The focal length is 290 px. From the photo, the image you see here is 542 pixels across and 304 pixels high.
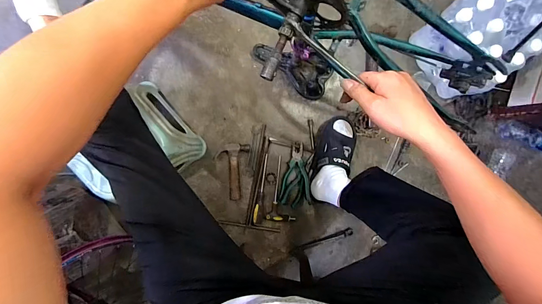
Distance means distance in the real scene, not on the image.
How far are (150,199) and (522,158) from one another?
1168mm

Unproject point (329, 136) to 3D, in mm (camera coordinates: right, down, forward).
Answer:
(174, -45, 862)

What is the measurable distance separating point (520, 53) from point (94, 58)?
0.95m

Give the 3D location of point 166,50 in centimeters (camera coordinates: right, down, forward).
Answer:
(-32.2, -31.3, 89.2)

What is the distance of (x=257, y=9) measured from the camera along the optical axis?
1.964 ft

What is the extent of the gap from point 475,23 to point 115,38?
0.84 metres

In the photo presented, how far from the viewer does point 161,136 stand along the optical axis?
0.68 meters

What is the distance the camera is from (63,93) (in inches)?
8.82

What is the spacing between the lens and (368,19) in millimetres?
916

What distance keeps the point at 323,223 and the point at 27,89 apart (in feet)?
2.81

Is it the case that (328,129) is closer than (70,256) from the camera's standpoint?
No

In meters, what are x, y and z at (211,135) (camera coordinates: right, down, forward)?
(-0.185, -0.052, 0.899)

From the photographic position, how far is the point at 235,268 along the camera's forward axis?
0.58 m

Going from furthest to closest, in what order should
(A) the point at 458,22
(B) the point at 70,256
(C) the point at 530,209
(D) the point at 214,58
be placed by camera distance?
(D) the point at 214,58 > (A) the point at 458,22 > (B) the point at 70,256 > (C) the point at 530,209

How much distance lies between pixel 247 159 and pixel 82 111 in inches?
26.42

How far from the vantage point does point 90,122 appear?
259 millimetres

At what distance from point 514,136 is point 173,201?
1086 millimetres

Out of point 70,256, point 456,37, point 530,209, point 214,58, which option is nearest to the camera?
point 530,209

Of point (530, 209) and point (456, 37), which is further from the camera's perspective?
point (456, 37)

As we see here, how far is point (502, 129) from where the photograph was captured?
958mm

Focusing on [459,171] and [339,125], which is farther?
[339,125]

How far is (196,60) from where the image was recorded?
2.934 feet

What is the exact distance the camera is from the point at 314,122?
0.92 metres
